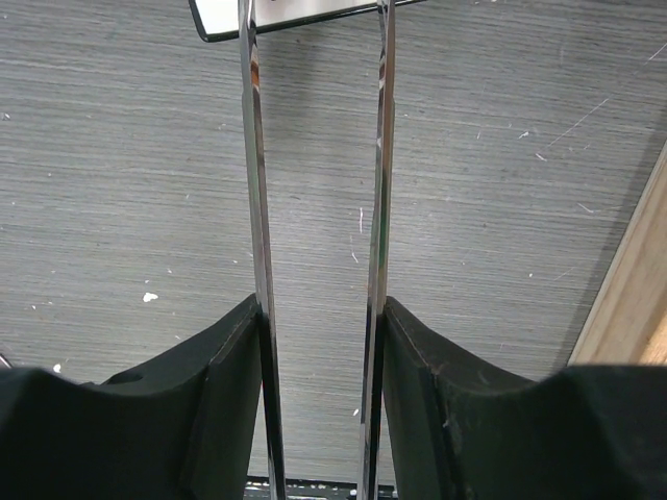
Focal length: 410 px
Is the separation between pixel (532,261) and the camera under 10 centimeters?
Nope
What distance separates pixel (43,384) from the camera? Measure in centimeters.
Approximately 3.9 centimeters.
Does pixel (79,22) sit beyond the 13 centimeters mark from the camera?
Yep
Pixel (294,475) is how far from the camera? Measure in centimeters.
37.3 centimeters, roughly.
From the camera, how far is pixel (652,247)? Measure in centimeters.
It's about 23.6 centimeters away.
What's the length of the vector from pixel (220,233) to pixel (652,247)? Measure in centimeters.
That's roughly 25.8 centimeters.
